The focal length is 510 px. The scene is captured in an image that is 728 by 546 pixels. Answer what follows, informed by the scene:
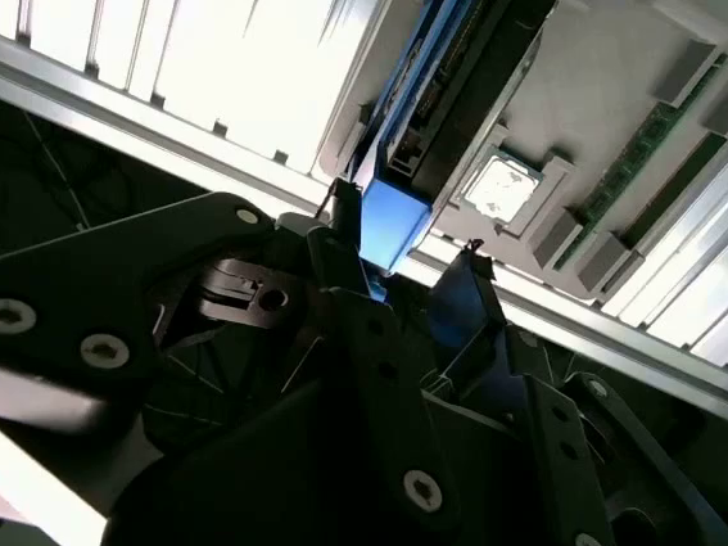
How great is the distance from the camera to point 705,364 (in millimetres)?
382

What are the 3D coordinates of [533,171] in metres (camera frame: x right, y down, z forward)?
(0.098, -0.059, 0.297)

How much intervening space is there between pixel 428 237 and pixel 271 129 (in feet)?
0.398

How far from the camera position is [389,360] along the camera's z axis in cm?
8.4

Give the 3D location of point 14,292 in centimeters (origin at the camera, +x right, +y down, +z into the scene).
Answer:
(-4.6, 0.3, 6.6)

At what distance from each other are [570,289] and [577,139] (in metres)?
0.104

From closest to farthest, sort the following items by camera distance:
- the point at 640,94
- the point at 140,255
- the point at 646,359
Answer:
the point at 140,255 < the point at 640,94 < the point at 646,359

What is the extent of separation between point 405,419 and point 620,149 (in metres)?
0.280

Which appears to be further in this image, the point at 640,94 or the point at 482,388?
the point at 640,94

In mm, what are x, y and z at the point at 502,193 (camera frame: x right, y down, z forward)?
(83, -47, 305)

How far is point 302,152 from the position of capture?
31.4 centimetres

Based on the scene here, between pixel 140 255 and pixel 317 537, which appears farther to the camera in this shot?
pixel 140 255

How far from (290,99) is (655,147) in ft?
0.692

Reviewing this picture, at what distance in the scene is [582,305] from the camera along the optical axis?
0.362 meters

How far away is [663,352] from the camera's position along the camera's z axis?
0.380 m

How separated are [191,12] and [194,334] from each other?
0.243 meters

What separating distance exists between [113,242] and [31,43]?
28.0 cm

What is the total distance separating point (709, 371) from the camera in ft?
1.267

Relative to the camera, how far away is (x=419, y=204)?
15.5cm

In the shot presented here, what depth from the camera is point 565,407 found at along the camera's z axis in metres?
0.095

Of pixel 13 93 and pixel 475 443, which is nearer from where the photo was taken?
pixel 475 443

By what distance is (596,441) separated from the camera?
10.9 centimetres

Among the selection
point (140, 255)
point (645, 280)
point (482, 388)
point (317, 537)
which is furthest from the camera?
point (645, 280)
